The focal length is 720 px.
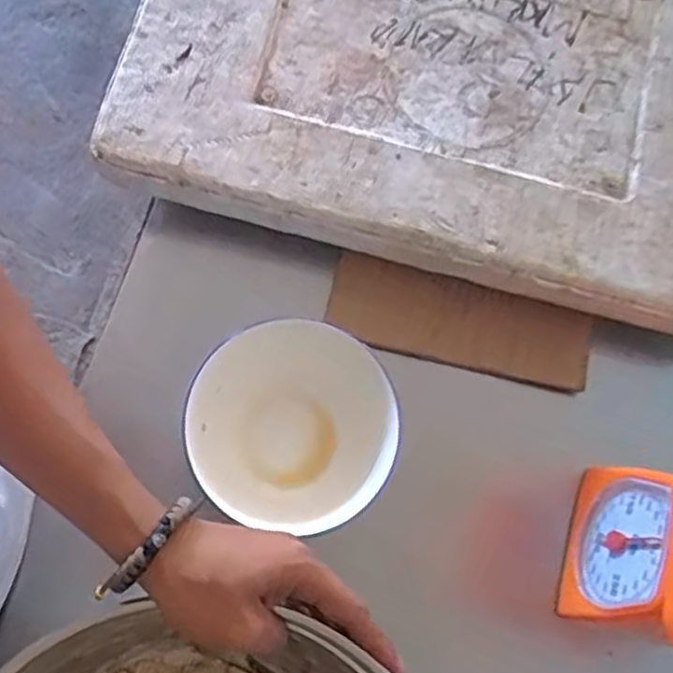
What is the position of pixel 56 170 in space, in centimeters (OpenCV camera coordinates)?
(-58.0, -34.3, 145.0)

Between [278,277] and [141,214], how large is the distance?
2.842 ft

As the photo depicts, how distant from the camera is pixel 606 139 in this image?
0.64m

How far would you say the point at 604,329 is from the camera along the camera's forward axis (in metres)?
0.66

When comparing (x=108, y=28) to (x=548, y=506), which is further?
(x=108, y=28)

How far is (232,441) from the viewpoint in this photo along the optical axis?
566 mm

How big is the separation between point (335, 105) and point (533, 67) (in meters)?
0.18

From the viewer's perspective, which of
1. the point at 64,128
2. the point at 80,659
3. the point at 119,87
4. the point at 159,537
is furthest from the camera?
the point at 64,128

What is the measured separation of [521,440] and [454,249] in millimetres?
181

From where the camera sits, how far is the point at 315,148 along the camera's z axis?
0.61 metres

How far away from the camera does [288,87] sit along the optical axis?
618 mm

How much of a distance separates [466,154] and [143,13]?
0.30m

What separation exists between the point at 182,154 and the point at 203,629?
37.5 centimetres

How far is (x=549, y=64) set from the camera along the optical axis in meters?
0.66

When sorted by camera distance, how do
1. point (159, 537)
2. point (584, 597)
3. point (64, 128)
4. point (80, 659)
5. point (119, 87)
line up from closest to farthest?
point (159, 537), point (80, 659), point (584, 597), point (119, 87), point (64, 128)

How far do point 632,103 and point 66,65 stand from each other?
4.186ft

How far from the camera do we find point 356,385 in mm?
543

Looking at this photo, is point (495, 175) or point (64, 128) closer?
point (495, 175)

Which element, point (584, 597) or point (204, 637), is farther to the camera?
point (584, 597)

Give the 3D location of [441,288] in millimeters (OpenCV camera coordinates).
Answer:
(87, -40, 629)

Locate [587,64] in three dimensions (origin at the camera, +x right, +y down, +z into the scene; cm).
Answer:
(21.6, -23.6, 66.4)

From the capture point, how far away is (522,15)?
2.223 feet

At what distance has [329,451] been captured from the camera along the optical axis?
0.56m
